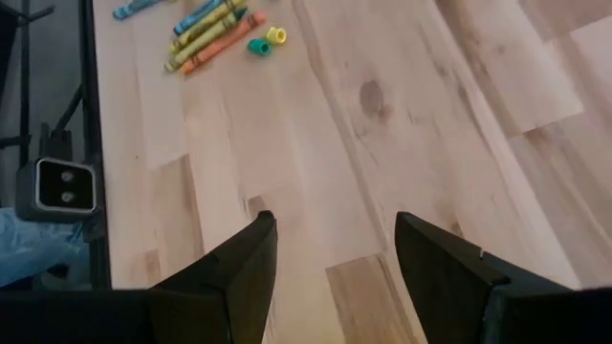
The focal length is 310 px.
> Pixel (229, 229) — depth (cm)?
23.4 cm
> How far is pixel (230, 171) to pixel (73, 167) (cm)?
14.1 cm
> Is pixel (174, 210) farther from the camera than pixel (384, 296), or is it the other way around?
pixel (174, 210)
> What's the as-the-crow-flies distance from pixel (142, 238) to pixel (174, 210) (cm)?
3.8 cm
> What's the distance to pixel (142, 238) from the camera position (cm)?
25.8 cm
> From this vantage point, how far off is pixel (287, 200) (cm)?
22.4 cm
